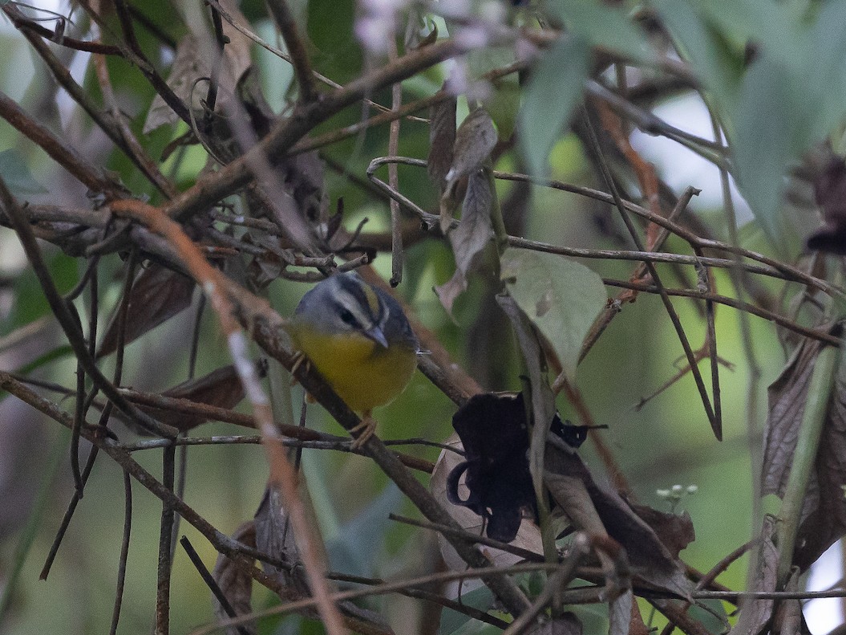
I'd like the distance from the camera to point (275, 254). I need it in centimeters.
Estimated at 58.9 centimeters.
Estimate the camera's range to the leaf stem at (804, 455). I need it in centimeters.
56.8 centimeters or so.
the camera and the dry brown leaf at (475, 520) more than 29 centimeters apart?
Yes
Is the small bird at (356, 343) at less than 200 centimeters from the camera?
Yes
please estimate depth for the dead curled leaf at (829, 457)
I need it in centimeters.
Depth: 57.3 centimeters.
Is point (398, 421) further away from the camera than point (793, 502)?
Yes
